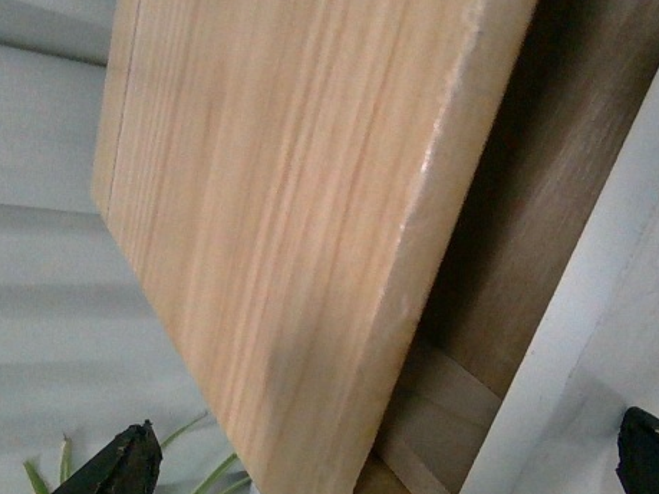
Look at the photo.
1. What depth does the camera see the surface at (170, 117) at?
8.1 in
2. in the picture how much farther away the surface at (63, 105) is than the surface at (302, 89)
8.6 in
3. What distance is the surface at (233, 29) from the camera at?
6.4 in
